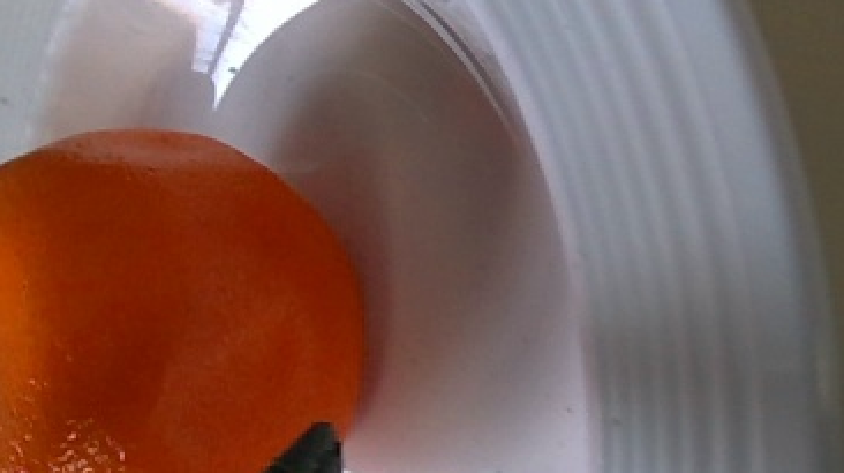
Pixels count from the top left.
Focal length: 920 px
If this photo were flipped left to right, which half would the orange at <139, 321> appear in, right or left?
Right
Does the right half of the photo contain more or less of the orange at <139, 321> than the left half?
Less
